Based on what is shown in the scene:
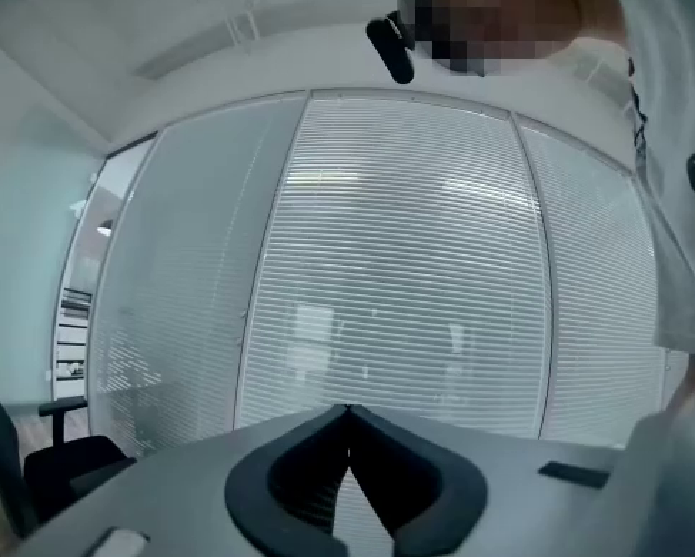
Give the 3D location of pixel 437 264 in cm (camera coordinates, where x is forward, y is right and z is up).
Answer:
(70.0, 30.2, 4.9)

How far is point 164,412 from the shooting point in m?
0.627

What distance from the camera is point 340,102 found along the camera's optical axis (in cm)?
96.1

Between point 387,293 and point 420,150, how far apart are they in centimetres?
63.3

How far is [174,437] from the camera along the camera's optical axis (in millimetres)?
595

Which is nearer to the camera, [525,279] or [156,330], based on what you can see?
[525,279]

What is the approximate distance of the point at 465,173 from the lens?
2.583ft

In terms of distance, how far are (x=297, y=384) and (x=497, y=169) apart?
1.162 meters

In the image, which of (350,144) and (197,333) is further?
(350,144)

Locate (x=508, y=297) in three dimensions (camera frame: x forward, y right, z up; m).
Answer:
(0.648, 0.559, -0.055)

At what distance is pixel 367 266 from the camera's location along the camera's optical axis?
71.9 cm

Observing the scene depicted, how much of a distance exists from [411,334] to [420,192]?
0.527m

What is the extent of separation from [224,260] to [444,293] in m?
0.812

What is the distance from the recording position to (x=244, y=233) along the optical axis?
2.613ft

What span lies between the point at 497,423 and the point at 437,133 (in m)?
1.175

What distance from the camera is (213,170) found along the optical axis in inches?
35.91

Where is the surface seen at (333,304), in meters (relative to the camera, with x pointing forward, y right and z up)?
(0.696, -0.047, -0.086)

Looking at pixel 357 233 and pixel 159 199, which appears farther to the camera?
pixel 159 199

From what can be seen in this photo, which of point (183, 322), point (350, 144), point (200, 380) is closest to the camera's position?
point (200, 380)

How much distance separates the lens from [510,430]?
1.715 feet

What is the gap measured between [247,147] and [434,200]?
0.892m

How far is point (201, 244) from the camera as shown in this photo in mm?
805

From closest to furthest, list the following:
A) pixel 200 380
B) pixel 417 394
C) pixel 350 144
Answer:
1. pixel 417 394
2. pixel 200 380
3. pixel 350 144
